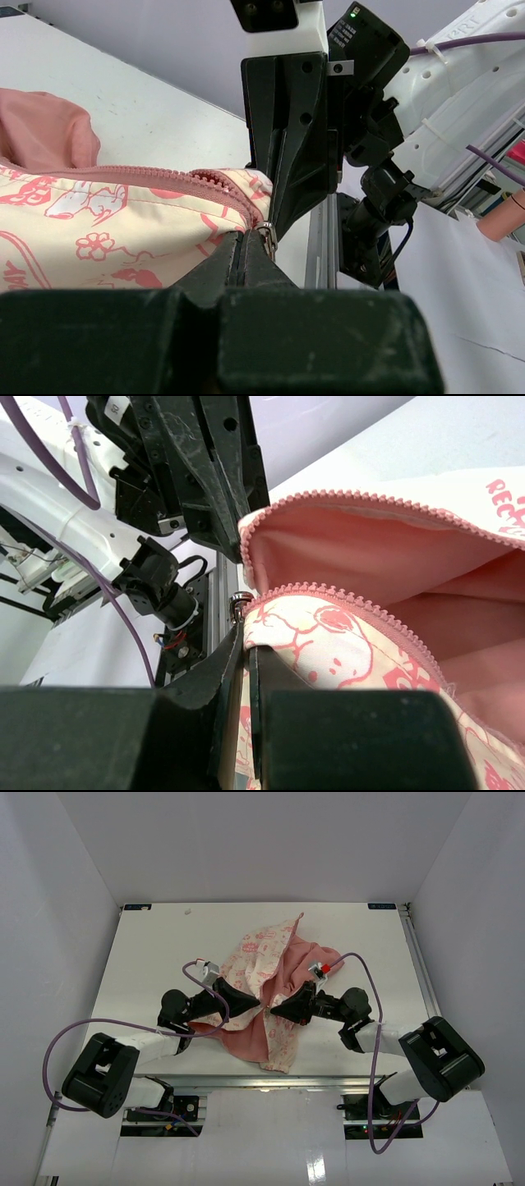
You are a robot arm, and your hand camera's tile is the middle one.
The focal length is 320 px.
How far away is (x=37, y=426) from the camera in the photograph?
29.5 cm

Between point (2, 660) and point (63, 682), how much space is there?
1.279m

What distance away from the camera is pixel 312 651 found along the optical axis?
12.2 cm

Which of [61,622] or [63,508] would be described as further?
[61,622]

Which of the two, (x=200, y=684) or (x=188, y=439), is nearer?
(x=200, y=684)

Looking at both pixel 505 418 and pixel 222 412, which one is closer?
pixel 222 412

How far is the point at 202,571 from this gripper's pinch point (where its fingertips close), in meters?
0.466

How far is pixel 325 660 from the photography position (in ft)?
0.396

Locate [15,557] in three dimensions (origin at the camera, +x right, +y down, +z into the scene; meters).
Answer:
(-0.940, -0.151, 1.209)

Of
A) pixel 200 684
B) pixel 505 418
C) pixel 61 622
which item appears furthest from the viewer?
pixel 61 622

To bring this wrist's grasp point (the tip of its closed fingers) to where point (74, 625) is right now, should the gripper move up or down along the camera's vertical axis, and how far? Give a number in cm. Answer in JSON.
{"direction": "down", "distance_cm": 5.6}

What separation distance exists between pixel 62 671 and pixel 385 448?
0.802m

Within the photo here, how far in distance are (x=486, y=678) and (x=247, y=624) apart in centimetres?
21.5

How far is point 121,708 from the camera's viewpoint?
0.110ft

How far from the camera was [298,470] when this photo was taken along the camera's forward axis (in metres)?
0.721

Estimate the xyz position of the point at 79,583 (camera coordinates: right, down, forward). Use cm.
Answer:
(-55.1, -4.1, 95.6)

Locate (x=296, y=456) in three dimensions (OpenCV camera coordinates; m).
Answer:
(0.076, -0.311, 0.703)

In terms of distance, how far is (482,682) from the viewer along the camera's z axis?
0.244 metres

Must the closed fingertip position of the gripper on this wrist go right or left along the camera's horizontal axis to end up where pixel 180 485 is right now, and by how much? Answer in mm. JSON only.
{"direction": "left", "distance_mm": 46}

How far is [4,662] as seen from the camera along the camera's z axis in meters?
1.592

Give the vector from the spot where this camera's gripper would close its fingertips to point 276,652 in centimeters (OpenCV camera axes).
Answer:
(1.1, 0.2, -3.9)

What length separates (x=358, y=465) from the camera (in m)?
0.571

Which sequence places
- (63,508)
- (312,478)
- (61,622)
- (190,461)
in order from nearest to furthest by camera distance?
1. (190,461)
2. (63,508)
3. (312,478)
4. (61,622)

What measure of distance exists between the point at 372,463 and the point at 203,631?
0.402m

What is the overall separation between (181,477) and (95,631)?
659 millimetres

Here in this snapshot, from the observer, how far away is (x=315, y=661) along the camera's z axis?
12.1cm

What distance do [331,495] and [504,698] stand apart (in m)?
0.203
